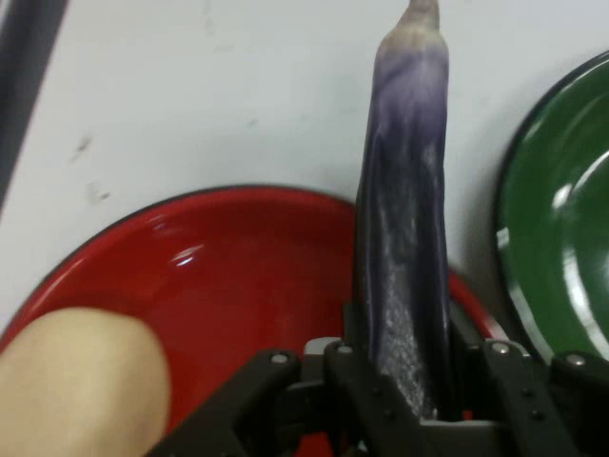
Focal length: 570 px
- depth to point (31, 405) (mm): 211
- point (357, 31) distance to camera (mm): 323
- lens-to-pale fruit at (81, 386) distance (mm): 212
